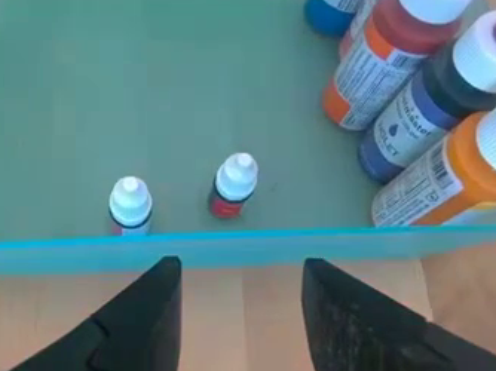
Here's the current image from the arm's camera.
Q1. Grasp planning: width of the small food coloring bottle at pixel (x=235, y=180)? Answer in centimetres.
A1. roughly 1.8 cm

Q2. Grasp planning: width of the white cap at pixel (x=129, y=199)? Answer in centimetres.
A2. roughly 1.7 cm

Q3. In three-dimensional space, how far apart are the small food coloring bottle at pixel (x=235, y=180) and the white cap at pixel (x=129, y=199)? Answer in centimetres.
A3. roughly 4.6 cm

